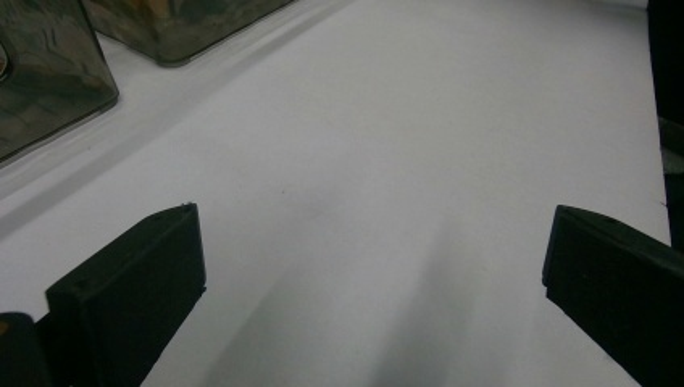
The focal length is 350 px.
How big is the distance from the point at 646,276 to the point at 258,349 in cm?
10.2

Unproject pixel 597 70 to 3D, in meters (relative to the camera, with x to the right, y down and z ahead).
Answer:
(0.195, -0.094, 0.264)

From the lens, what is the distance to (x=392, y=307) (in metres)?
0.128

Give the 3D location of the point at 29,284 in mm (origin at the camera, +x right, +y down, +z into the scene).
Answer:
(-104, 30, 115)

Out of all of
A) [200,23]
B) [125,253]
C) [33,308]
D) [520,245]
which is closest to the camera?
[125,253]

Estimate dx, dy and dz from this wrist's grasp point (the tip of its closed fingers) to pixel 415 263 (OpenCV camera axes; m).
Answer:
(0.020, 0.021, 0.027)

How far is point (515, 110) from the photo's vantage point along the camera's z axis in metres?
0.216

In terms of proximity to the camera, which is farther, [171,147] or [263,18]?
[263,18]

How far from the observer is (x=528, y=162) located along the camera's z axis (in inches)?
7.42

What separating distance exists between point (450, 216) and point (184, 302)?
0.118 metres

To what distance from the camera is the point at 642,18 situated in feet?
1.111

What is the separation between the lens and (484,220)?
160 millimetres

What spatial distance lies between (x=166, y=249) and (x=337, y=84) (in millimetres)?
162

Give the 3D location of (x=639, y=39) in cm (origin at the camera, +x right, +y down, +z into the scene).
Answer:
(26.4, -13.6, 30.8)

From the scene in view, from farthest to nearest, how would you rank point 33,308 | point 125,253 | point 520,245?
point 520,245
point 33,308
point 125,253

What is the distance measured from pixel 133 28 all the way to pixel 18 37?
0.221 ft

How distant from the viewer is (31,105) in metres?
0.139

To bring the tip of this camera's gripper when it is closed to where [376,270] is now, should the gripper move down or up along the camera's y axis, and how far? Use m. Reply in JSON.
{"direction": "down", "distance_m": 0.022}

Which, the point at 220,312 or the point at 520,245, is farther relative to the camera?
the point at 520,245

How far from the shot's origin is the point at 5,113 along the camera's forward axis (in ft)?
0.435

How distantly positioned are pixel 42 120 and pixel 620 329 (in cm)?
20.3

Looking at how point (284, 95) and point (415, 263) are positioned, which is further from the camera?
point (284, 95)

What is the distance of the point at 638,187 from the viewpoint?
188 millimetres

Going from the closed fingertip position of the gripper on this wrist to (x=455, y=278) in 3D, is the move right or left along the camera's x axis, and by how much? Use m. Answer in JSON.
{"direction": "right", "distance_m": 0.036}

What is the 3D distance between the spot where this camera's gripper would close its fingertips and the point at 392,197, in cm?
4.9

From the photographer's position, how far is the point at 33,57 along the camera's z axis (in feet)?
0.432

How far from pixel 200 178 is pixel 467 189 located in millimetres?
123
